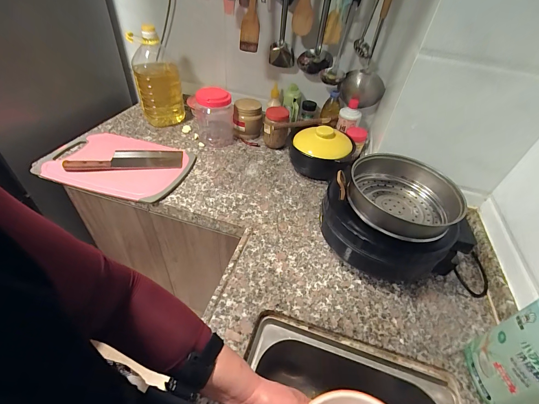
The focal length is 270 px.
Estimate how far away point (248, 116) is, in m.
0.958
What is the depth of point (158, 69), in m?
0.908
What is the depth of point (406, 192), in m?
0.558
